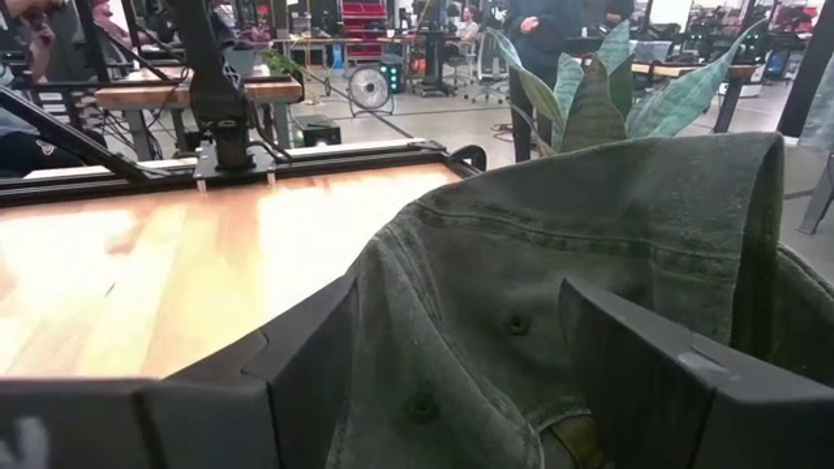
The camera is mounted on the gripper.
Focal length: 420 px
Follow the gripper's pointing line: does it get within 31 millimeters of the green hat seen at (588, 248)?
No
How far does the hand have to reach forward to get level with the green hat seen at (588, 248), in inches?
2.4 inches
